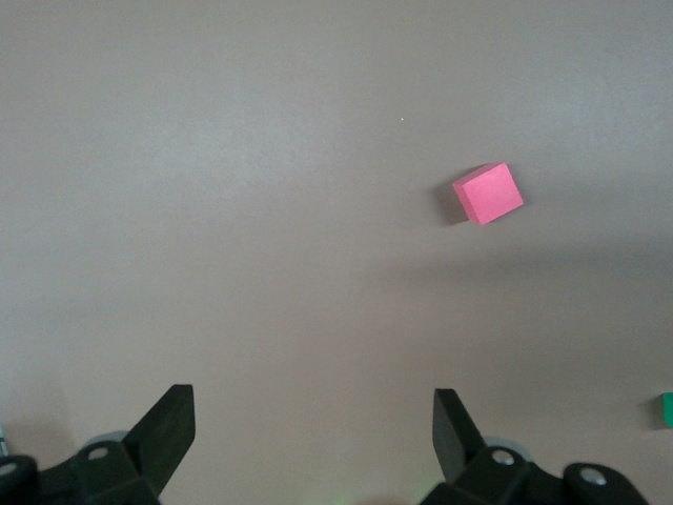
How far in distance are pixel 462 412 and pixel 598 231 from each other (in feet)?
1.839

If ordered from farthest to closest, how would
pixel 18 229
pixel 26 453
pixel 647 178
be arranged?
pixel 26 453
pixel 18 229
pixel 647 178

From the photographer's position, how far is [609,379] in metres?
0.620

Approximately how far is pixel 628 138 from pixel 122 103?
70.2cm

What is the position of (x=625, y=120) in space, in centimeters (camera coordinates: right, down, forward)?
(38.3, -18.3, 54.2)

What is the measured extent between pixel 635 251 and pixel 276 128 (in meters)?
0.541

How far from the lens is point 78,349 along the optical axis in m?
0.662

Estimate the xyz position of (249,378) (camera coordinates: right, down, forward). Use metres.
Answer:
(-0.145, 0.195, 0.654)

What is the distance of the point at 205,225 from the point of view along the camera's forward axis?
60.5cm

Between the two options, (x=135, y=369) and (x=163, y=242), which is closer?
(x=163, y=242)

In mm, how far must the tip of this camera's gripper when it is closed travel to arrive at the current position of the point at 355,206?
444

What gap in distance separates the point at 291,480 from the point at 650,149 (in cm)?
74.1

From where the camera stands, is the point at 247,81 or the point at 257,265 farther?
the point at 257,265

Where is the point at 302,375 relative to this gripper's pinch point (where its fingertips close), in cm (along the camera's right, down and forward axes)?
(-4.9, 12.5, 48.3)

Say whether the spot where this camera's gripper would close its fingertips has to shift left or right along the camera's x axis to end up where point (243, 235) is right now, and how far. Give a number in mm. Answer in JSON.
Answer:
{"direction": "left", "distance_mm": 133}

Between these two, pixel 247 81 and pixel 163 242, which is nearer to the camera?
pixel 247 81

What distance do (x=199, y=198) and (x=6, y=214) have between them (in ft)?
1.002

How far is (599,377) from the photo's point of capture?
0.620m

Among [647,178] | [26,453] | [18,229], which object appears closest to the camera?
[647,178]

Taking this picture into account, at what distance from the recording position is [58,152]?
59.5cm

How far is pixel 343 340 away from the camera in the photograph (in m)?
0.631

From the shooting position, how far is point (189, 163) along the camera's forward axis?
1.927ft

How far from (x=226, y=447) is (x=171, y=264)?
323 millimetres

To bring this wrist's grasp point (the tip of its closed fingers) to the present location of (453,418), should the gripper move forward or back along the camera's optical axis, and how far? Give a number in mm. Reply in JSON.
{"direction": "back", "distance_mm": 38}

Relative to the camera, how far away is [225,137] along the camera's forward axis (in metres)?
0.576

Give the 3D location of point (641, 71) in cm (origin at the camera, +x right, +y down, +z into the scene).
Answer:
(39.5, -24.3, 52.8)

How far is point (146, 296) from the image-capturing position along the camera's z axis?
635 mm
